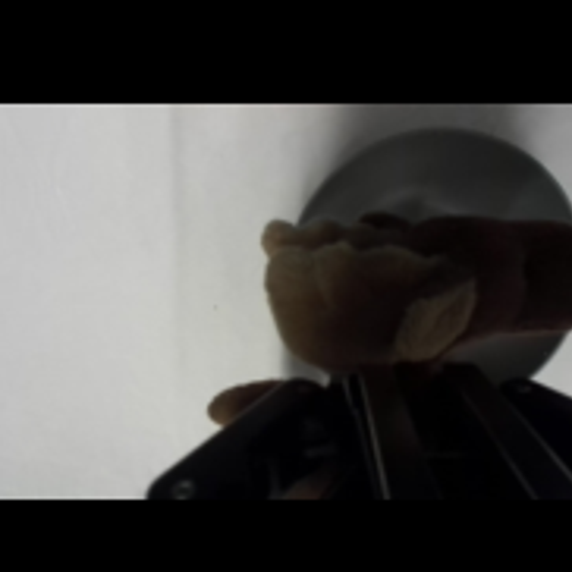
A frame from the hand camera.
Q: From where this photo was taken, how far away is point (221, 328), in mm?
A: ~313 millimeters
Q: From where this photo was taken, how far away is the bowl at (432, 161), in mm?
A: ~246 millimeters
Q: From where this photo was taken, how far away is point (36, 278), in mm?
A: ~332 millimeters
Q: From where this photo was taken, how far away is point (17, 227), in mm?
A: ~327 millimeters
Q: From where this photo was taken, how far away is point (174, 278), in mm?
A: ~312 millimeters
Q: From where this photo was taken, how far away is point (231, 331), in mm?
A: ~312 millimeters
